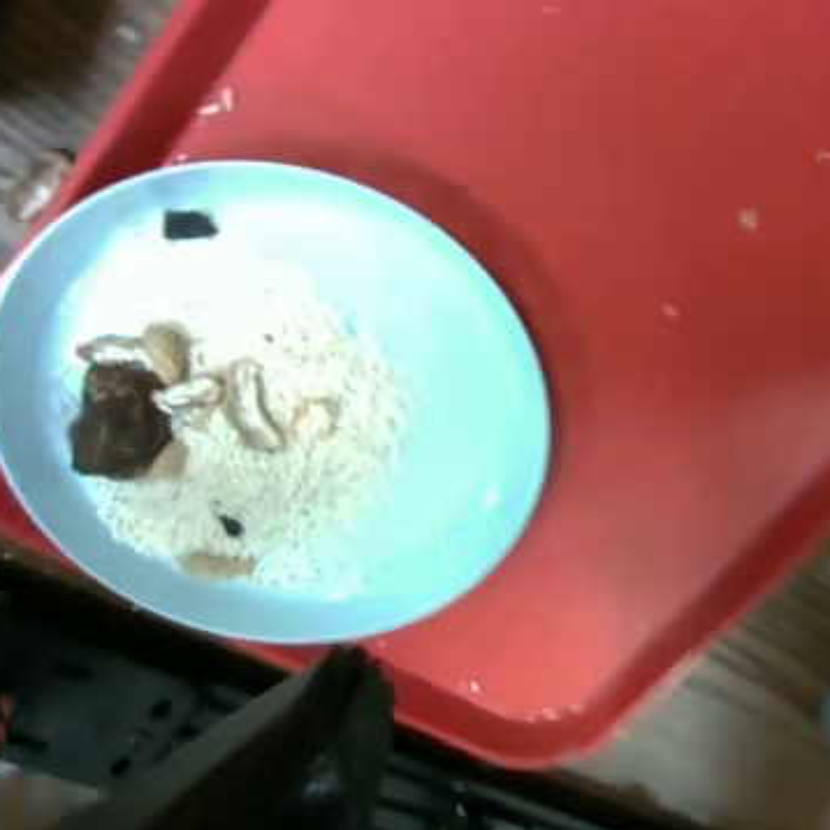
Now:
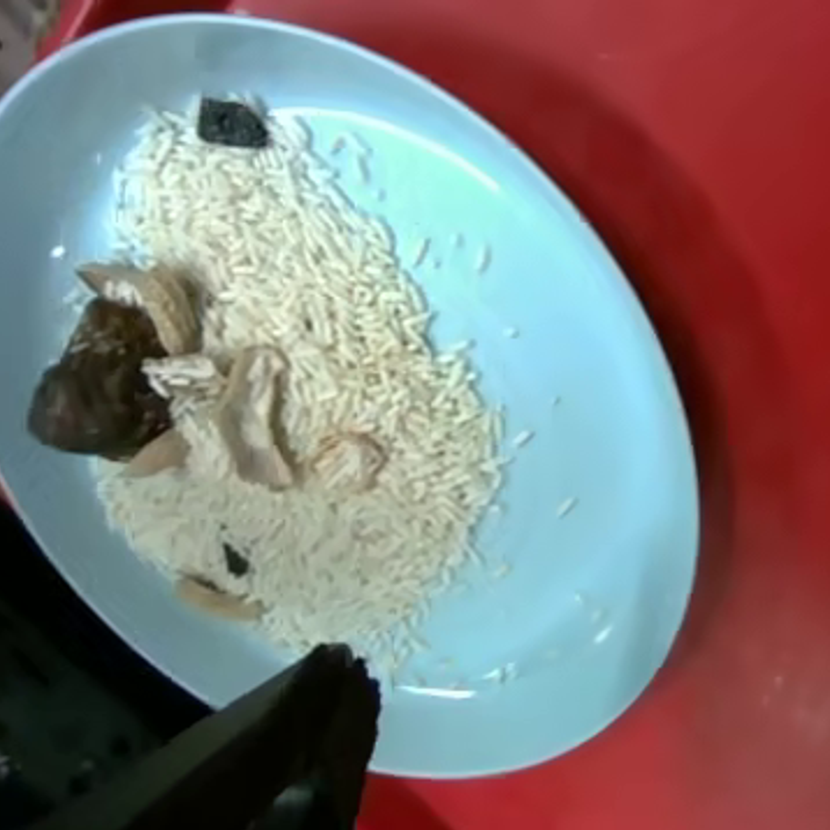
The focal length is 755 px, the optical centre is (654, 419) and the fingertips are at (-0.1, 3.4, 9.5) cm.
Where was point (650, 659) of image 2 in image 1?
[526, 504]
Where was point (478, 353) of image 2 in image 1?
[384, 329]
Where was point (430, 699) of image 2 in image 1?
[392, 578]
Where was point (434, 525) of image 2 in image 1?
[377, 447]
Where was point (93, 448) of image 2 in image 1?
[125, 465]
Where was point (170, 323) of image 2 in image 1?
[169, 361]
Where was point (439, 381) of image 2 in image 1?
[363, 352]
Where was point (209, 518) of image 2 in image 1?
[205, 500]
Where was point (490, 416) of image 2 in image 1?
[399, 366]
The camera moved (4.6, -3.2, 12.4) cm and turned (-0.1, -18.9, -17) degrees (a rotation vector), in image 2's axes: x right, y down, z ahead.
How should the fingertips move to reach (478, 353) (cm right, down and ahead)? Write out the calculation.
In image 1: (384, 329)
Lens distortion: small
Corrected for the turn = (384, 329) rotated by (0.1, 18.9, 17) degrees = (676, 297)
Parallax in x = 676 - 478 = 198 px
Pixels from centre = 676 - 654 = 22 px
Depth = (focal length * move right - pixels from centre * move ahead) / parallax = (755 * 4.6 - 22 * 12.4) / 198 = (3473 - 272.8) / 198 = 3200.2 / 198 = 16.2 cm
Right of the camera = (x - centre x) * depth / focal length = (478 - 654) * 16.2 / 755 = -3.8 cm
Down from the camera = (y - centre y) * depth / focal length = (353 - 419) * 16.2 / 755 = -1.4 cm
From the fingertips = (right, down, depth) - fingertips = (-3.8, -1.4, 16.2) - (-0.1, 3.4, 9.5) = (-3.7, -4.8, 6.7) cm
Between the fingers? no
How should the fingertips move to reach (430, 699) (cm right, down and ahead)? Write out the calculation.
In image 1: (392, 578)
Lens distortion: small
Corrected for the turn = (392, 578) rotated by (0.1, 18.9, 17) degrees = (616, 524)
Parallax in x = 616 - 430 = 186 px
Pixels from centre = 616 - 654 = -38 px
Depth = (focal length * move right - pixels from centre * move ahead) / parallax = (755 * 4.6 - (-38) * 12.4) / 186 = (3473 - (-471.2)) / 186 = 3944.2 / 186 = 21.2 cm
Right of the camera = (x - centre x) * depth / focal length = (430 - 654) * 21.2 / 755 = -6.3 cm
Down from the camera = (y - centre y) * depth / focal length = (699 - 419) * 21.2 / 755 = 7.9 cm
From the fingertips = (right, down, depth) - fingertips = (-6.3, 7.9, 21.2) - (-0.1, 3.4, 9.5) = (-6.2, 4.5, 11.7) cm
Between the fingers? no
